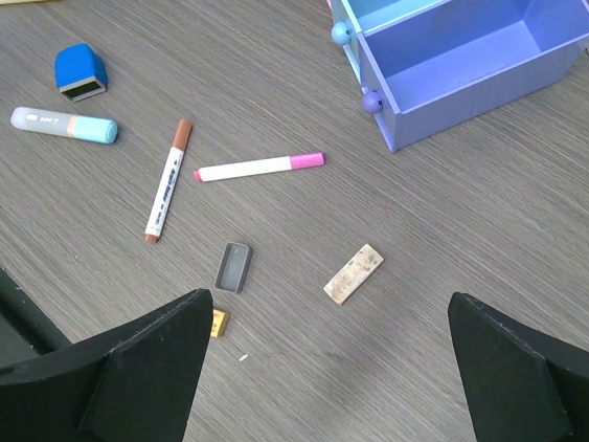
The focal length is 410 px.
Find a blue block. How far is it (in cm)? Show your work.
Pixel: (80, 72)
Edges: (71, 47), (87, 96)
Size in the image = sqrt((87 - 71)**2 + (96 - 47)**2) = 52 px
Actual size ~ 5.0 cm
Distance from the camera = focal length * actual size / size in the image = 410 * 5.0 / 52 = 39.4 cm
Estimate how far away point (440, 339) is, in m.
0.337
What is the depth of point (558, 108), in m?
0.366
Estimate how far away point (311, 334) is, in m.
0.350
